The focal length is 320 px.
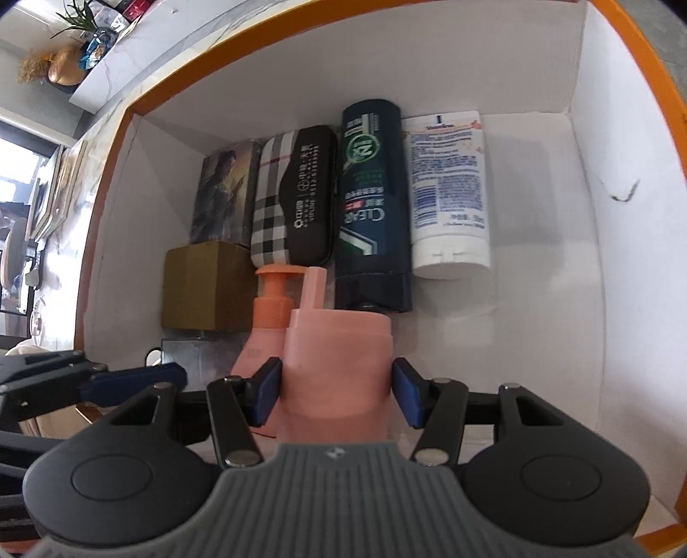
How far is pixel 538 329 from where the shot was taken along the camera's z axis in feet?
0.506

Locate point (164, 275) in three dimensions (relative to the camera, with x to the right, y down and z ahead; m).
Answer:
(-0.131, -0.010, 0.217)

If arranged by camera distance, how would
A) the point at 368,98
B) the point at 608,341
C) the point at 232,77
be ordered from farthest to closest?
1. the point at 368,98
2. the point at 232,77
3. the point at 608,341

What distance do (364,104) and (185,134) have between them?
0.467 feet

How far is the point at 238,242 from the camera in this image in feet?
0.716

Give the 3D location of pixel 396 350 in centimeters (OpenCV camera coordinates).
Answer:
(3.5, 3.7, 18.7)

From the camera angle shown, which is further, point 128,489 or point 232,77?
point 232,77

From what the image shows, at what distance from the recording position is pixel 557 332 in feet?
0.489

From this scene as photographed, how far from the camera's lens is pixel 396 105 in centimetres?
18.5

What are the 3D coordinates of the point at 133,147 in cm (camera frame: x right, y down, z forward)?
(-14.9, -10.3, 18.3)

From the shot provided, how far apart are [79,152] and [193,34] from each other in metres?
1.377

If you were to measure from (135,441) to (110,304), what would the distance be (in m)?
0.164

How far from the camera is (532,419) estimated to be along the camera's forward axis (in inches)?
2.77

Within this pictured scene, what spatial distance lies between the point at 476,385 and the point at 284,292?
0.423ft

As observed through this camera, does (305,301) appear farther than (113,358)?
No

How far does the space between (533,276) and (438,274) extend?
0.057 metres

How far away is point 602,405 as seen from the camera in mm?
128

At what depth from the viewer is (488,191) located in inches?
6.92

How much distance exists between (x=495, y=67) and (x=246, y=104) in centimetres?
16.1

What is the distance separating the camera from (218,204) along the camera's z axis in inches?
9.15

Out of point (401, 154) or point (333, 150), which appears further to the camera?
point (333, 150)

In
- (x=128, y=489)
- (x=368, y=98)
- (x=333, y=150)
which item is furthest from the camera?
(x=333, y=150)

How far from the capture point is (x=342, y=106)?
19.2 cm
